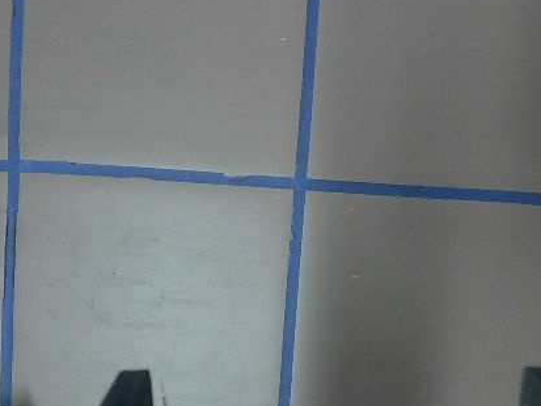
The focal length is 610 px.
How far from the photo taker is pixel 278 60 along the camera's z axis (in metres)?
0.50

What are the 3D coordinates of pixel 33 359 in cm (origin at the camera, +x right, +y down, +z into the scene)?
(-20.2, 13.4, 52.4)

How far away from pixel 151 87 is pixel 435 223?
10.11 inches

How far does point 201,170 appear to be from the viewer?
50.7 centimetres

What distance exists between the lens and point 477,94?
1.608 ft

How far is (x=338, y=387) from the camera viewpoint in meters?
0.51

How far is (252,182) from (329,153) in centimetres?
6.7

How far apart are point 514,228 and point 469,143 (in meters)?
0.08

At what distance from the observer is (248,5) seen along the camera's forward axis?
0.50 metres

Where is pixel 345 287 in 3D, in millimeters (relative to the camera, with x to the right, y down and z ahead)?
(62, 70, 504)

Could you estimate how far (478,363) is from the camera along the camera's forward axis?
498 millimetres

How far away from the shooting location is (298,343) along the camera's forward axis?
508 mm

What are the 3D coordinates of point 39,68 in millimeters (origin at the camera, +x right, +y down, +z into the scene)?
(-188, -109, 512)

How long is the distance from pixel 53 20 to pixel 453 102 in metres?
0.33

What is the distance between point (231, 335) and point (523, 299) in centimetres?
24.3

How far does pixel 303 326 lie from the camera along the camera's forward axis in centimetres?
50.7

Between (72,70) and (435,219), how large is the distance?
0.32m

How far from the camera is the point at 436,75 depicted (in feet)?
1.61
